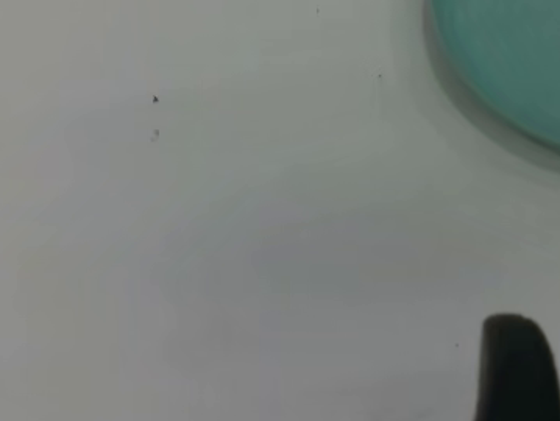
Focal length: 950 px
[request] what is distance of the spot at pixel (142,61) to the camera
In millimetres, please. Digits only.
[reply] 519
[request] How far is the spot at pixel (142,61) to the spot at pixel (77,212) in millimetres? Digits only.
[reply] 91
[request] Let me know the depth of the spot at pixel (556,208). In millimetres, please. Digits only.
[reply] 454
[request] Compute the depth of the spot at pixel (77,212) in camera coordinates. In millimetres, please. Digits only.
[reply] 488
